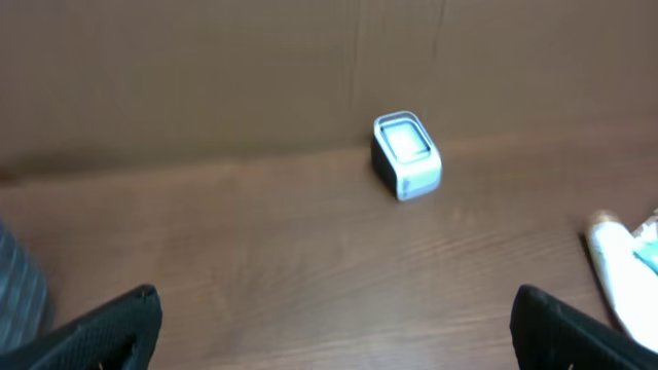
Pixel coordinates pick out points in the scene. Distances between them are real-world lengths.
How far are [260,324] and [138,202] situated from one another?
31.7cm

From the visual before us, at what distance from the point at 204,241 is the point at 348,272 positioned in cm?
22.6

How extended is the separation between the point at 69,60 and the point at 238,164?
0.300 metres

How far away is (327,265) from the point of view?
484 millimetres

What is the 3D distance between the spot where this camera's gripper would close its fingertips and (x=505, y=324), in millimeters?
48

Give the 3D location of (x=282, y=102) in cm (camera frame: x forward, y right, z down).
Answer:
(60.6, -8.8, -15.2)

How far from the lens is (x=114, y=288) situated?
0.456 meters

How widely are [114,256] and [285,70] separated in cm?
39.4

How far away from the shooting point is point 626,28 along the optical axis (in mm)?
614

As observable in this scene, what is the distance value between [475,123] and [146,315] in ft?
2.427

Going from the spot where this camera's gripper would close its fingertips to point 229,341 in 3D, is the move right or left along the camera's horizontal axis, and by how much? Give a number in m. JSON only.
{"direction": "left", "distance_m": 0.123}

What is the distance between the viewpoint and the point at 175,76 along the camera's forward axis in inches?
21.41

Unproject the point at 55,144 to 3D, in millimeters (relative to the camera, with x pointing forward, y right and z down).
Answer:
(594, -496, -75)

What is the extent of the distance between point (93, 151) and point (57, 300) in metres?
0.288

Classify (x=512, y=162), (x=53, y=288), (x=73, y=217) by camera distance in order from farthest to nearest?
(x=512, y=162)
(x=73, y=217)
(x=53, y=288)

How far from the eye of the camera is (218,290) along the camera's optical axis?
17.92 inches

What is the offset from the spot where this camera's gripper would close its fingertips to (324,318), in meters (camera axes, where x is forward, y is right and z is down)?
(0.333, -0.007, 0.136)

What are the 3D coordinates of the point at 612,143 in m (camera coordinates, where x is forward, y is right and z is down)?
(0.701, 0.597, -0.091)

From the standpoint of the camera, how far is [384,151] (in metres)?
0.562

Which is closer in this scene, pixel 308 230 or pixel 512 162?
pixel 308 230

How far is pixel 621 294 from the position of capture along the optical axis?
16.66 inches

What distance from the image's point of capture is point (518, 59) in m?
0.622

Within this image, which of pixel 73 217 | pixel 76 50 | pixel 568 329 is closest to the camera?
pixel 568 329

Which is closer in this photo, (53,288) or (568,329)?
(568,329)

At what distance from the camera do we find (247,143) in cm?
65.3

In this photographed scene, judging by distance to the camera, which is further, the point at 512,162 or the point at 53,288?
the point at 512,162

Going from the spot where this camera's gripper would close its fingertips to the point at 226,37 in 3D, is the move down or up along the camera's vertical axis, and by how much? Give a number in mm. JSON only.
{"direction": "up", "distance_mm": 264}
